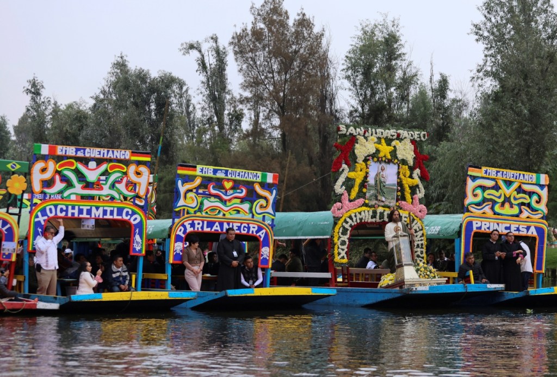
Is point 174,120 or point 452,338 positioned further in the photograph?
point 174,120

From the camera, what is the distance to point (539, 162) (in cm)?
3169

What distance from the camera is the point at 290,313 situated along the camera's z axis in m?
17.9

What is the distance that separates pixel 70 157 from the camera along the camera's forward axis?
702 inches

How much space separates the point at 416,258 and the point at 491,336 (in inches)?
290

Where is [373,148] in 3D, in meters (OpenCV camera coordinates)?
(2.41, -1.02, 21.08)

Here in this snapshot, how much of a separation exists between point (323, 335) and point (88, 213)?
19.3 ft

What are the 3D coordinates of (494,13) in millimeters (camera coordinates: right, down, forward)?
(8850, -7199, 34000)

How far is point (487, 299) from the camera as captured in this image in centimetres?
2048

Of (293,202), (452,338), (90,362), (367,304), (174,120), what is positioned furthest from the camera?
(174,120)

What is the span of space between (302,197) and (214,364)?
106ft

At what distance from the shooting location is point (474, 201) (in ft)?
67.6

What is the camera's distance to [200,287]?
1869cm

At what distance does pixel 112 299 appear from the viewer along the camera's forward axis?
52.4 feet

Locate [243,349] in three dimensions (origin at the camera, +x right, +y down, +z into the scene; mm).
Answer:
(-501, 2293, 11820)

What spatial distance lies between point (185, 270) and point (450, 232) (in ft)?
23.3

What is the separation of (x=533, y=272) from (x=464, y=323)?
6.58 metres

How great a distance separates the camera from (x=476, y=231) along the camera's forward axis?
67.4 ft

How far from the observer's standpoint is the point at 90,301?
15828 mm

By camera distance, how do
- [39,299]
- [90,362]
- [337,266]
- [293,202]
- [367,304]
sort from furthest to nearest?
[293,202] > [337,266] > [367,304] > [39,299] > [90,362]

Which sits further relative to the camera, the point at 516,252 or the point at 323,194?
the point at 323,194

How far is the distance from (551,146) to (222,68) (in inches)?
890
